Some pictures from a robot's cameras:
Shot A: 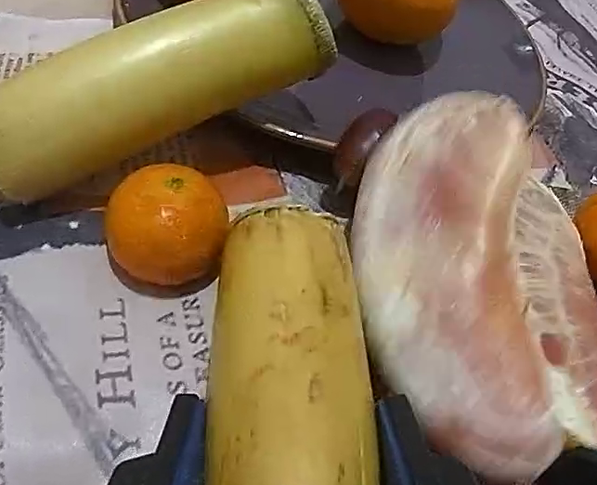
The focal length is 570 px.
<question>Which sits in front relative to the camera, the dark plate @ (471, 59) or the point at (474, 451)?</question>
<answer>The point at (474, 451)</answer>
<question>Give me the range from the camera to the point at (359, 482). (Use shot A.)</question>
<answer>Approximately 0.096m</answer>
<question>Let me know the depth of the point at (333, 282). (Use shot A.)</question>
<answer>Approximately 0.123m</answer>
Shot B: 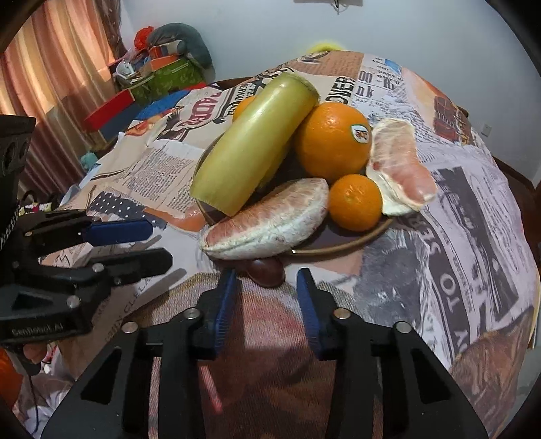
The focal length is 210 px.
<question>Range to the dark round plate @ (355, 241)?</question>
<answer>Approximately 0.122m</answer>
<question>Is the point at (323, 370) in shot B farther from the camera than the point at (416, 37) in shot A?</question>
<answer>No</answer>
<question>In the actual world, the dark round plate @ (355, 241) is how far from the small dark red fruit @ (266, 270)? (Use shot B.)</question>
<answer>Approximately 0.057m</answer>
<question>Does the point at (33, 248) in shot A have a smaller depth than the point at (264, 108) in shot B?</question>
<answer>No</answer>
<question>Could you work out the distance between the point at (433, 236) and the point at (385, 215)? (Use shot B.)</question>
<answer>Approximately 0.047m</answer>
